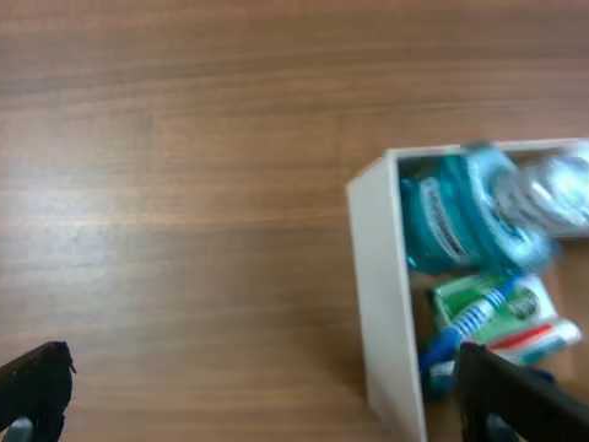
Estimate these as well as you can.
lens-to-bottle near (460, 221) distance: 9.1 in.
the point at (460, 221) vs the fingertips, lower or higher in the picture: Higher.
